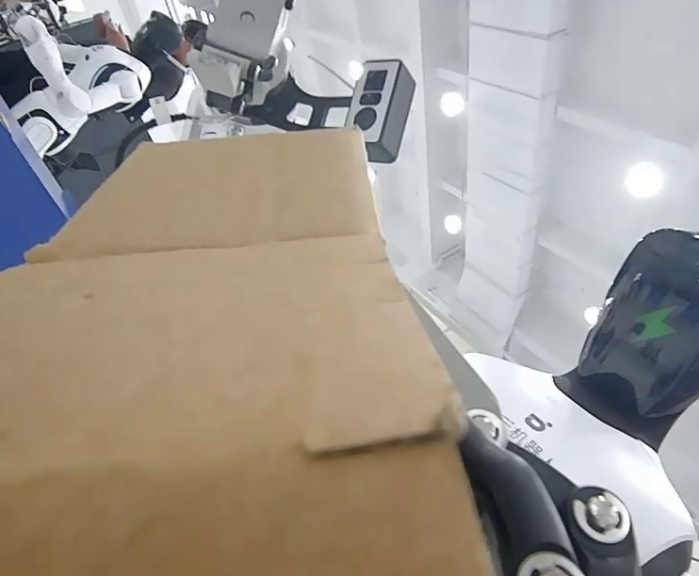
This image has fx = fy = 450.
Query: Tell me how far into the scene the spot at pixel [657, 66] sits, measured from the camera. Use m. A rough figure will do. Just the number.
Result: 3.9
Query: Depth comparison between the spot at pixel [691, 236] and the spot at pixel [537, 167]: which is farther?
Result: spot at pixel [537, 167]
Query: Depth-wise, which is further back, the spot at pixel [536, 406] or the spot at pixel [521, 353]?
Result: spot at pixel [521, 353]
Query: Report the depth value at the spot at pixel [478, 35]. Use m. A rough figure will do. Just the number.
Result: 4.8
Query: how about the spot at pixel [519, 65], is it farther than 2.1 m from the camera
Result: Yes
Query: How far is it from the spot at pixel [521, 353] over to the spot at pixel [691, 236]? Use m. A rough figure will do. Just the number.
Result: 7.1
